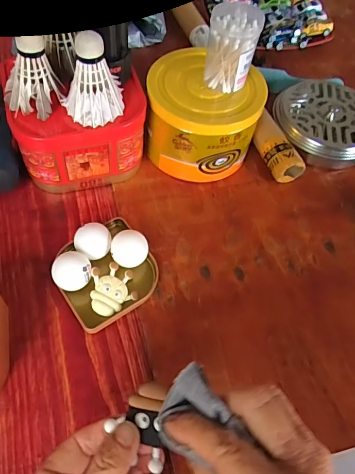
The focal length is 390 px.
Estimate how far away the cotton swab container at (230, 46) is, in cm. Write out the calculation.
Endpoints: (247, 1), (221, 92)
Real size: about 10.2 cm
Size in pixels = sqrt((247 - 221)^2 + (92 - 1)^2) = 95 px
Depth = focal length * real size / size in pixels = 390 * 10.2 / 95 = 41.9 cm
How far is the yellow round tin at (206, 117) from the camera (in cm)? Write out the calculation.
Endpoints: (202, 47), (202, 182)
Real size: about 16.7 cm
Size in pixels = 182 - 47 = 135 px
Depth = focal length * real size / size in pixels = 390 * 16.7 / 135 = 48.2 cm
